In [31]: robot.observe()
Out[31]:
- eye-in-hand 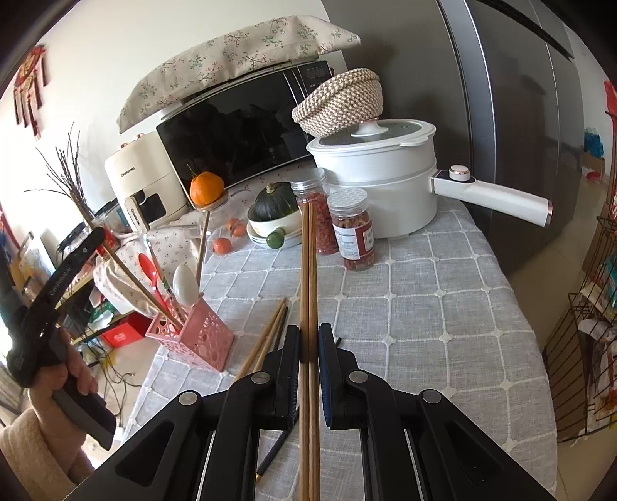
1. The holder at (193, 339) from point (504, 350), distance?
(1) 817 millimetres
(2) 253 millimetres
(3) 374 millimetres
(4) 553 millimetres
(3)
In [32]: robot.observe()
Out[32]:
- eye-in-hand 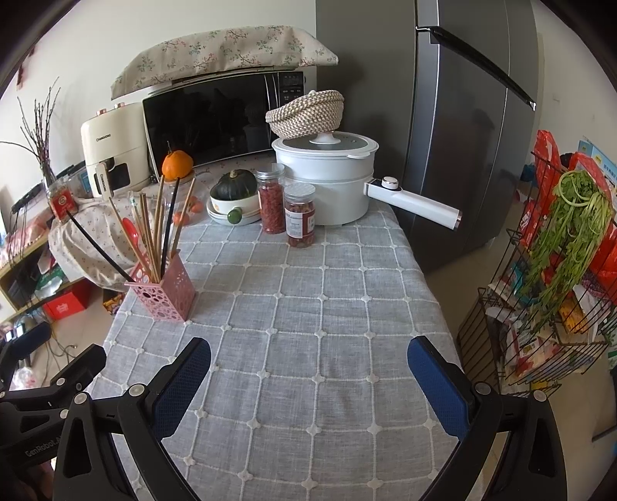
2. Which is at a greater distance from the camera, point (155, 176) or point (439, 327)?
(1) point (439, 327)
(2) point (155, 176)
(2)
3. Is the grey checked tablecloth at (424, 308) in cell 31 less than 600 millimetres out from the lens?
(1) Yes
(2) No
(1)
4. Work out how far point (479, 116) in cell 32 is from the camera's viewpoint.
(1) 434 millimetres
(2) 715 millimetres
(1)
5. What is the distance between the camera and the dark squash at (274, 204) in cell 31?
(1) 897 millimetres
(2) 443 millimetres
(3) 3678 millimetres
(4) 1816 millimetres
(2)
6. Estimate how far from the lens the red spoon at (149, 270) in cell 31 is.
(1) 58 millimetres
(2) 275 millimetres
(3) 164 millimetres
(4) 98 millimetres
(2)
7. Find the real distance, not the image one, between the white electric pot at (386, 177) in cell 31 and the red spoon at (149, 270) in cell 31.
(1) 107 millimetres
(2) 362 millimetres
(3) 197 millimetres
(2)
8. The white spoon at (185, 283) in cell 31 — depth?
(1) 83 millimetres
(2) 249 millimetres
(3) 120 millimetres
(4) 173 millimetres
(2)
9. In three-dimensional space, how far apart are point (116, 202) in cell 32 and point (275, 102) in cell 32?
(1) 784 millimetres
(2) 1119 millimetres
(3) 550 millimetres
(3)
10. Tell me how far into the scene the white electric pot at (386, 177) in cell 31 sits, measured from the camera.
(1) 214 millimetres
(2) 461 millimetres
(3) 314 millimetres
(3)
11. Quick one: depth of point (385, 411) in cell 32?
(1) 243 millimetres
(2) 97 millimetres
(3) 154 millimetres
(1)
